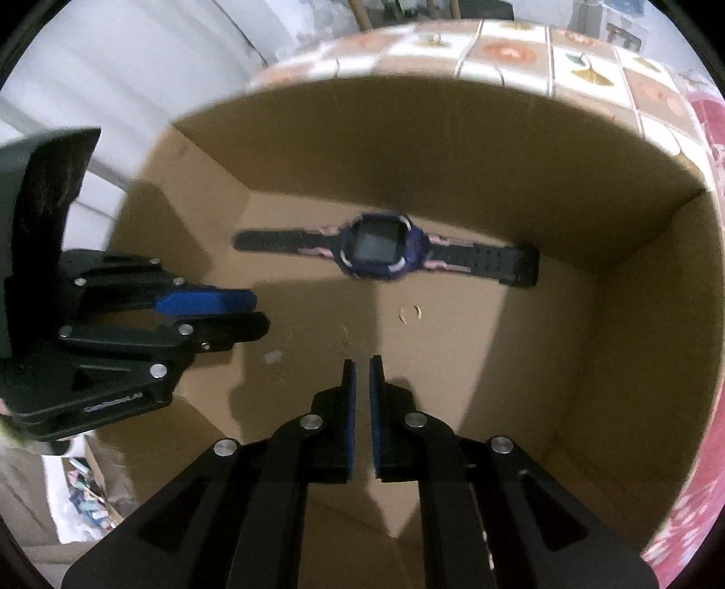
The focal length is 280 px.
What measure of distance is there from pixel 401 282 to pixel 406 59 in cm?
26.7

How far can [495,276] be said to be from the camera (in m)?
0.147

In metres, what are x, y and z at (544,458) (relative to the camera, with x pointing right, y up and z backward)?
(0.108, -0.101, -0.115)

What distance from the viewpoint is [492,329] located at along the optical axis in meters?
0.146

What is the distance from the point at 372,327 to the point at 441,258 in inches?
2.37

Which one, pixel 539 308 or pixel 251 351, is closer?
pixel 539 308

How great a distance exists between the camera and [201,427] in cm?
19.4

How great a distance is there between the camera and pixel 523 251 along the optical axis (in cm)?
14.3

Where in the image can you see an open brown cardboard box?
(635, 344)

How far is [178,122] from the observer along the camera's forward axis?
0.146 m

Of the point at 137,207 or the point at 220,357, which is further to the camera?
the point at 220,357

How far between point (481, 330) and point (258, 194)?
0.730 feet

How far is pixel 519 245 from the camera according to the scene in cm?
14.7

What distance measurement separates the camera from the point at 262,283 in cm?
20.9

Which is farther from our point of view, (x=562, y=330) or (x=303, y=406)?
(x=303, y=406)

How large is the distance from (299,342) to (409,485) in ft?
0.418

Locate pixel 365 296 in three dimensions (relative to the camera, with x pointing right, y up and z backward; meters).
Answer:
(0.000, -0.004, -0.178)

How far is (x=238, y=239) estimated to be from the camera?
22.7 centimetres
